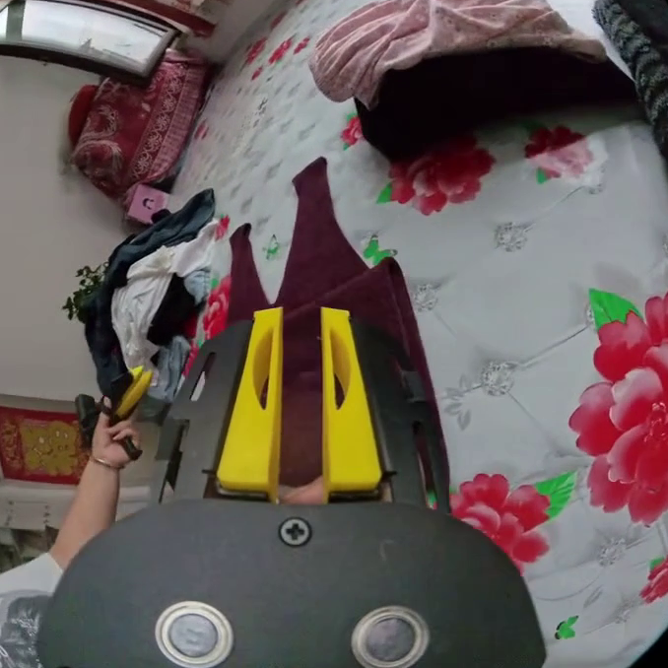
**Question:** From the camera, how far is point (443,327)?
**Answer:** Looks like 12.0 inches.

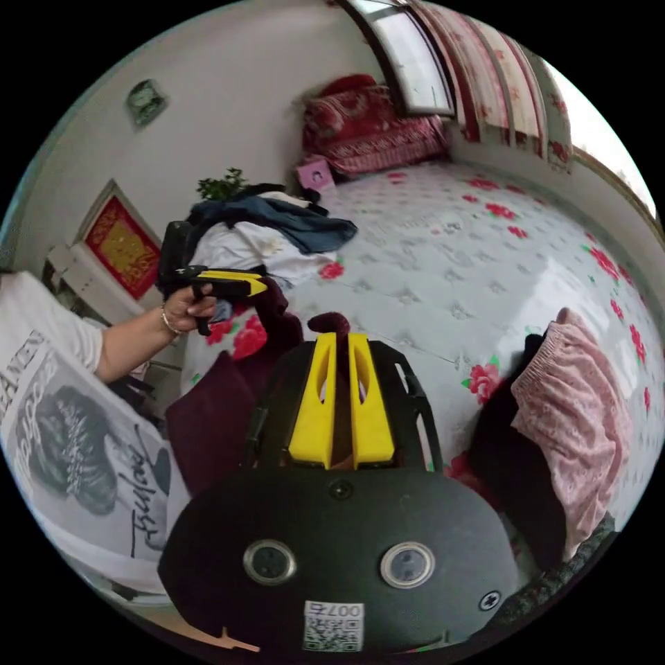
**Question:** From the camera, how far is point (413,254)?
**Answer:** Looks like 19.8 inches.

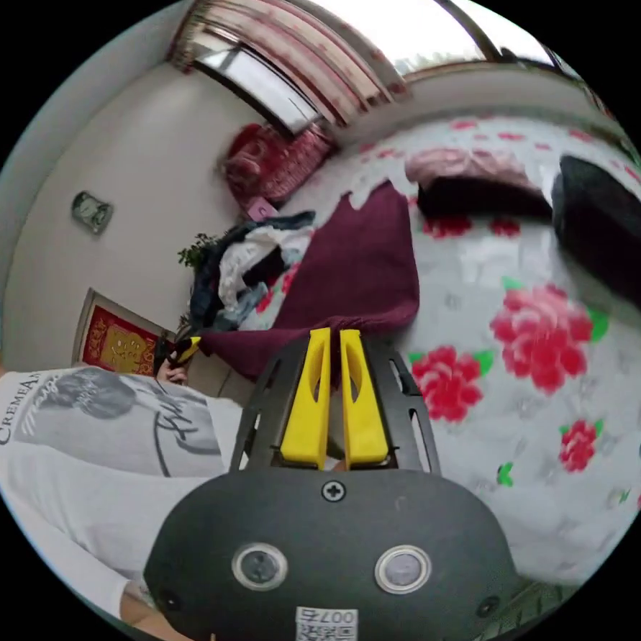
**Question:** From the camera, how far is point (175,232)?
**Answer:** Looks like 64.4 inches.

